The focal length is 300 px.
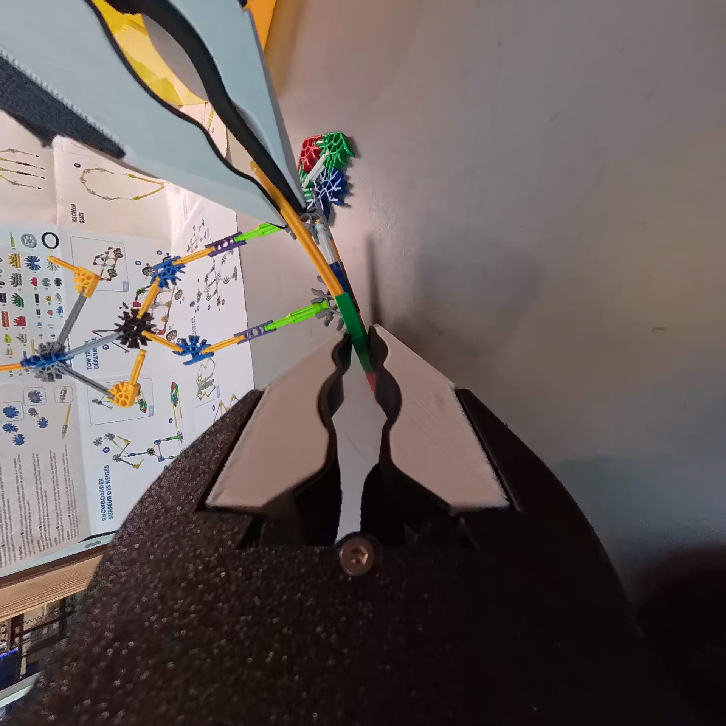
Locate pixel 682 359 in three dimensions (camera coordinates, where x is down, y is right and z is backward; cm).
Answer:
(-0.1, 10.8, -10.3)

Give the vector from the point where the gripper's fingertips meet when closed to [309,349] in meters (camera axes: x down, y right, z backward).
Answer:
(0.004, -0.042, -0.084)

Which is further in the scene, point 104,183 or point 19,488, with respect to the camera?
point 104,183

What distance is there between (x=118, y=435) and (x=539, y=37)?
51.5 cm

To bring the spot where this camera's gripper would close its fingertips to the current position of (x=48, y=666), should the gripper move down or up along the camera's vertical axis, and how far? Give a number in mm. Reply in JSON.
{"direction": "down", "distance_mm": 63}

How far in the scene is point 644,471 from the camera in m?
0.108

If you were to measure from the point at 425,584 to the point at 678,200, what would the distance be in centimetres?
14.6

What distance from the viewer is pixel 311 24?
0.249 m

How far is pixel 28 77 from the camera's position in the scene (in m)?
0.079

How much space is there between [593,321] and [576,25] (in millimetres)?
124

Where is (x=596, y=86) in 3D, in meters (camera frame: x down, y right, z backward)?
(-0.110, 0.093, -0.121)

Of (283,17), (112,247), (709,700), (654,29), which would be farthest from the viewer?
(112,247)

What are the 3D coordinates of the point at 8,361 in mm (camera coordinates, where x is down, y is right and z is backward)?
(-1, -383, -328)

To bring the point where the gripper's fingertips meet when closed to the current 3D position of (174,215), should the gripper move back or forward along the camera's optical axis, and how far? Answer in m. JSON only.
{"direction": "forward", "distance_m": 0.290}

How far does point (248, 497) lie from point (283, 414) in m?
0.025

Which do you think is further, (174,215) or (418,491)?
(174,215)

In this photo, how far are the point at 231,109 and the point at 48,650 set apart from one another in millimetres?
6117

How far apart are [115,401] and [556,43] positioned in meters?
0.305

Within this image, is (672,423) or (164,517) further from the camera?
(672,423)

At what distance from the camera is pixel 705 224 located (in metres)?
0.100

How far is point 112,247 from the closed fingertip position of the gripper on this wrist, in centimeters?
43.5

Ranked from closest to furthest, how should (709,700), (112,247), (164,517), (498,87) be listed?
(164,517) < (709,700) < (498,87) < (112,247)

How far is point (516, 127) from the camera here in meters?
0.141

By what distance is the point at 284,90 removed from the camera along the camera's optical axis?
271mm

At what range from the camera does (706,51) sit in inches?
4.00

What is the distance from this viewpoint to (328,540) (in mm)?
206

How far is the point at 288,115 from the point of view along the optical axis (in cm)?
26.6
